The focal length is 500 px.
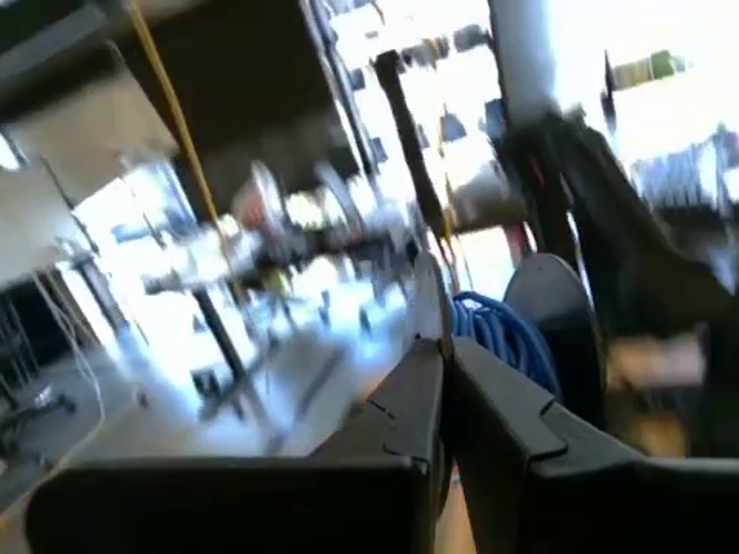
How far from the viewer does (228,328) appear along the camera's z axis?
354.6 cm

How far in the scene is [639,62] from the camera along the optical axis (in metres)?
1.180

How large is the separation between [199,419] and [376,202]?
5.748ft

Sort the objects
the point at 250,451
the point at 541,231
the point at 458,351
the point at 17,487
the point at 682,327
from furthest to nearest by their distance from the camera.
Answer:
the point at 17,487, the point at 250,451, the point at 541,231, the point at 682,327, the point at 458,351

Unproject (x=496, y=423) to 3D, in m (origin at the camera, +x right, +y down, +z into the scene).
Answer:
(0.018, 0.021, 0.069)

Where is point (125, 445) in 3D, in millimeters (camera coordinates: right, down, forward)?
(-1510, 1047, 3132)

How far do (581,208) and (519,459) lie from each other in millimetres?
462

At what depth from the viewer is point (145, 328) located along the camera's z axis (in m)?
4.930

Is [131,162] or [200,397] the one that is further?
[131,162]

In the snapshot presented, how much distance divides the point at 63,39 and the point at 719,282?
395.7 cm

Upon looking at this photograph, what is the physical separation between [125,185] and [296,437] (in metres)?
2.512

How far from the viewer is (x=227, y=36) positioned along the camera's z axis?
3.208m

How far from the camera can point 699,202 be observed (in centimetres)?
89.1

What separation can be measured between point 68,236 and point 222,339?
163.2 cm

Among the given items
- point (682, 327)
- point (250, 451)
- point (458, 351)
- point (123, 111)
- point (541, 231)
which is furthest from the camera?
point (123, 111)

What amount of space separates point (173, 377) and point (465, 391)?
4.197 m

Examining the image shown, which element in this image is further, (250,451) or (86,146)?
(86,146)

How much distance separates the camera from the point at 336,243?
2.329 metres

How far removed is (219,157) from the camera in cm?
358.2

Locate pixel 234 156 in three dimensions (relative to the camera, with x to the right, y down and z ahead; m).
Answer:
(-0.947, -0.853, 3.567)

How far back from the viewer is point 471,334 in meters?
0.129

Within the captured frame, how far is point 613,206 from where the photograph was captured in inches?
17.51

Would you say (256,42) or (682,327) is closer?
(682,327)
